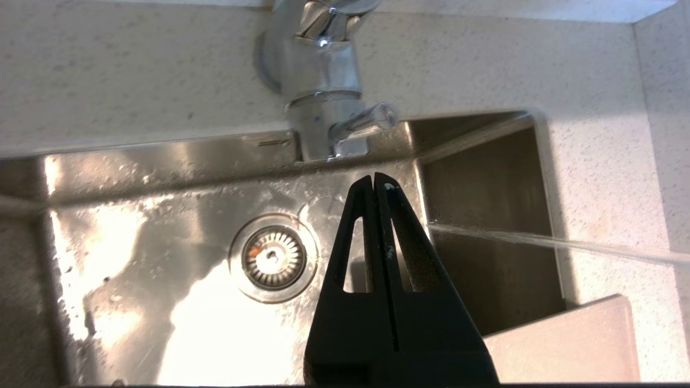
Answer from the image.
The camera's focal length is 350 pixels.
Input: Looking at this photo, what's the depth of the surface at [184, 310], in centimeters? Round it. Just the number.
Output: 46
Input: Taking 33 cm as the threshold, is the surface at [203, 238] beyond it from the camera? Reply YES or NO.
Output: YES
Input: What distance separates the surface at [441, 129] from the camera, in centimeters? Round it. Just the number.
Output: 39
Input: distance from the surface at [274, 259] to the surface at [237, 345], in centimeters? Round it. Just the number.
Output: 12
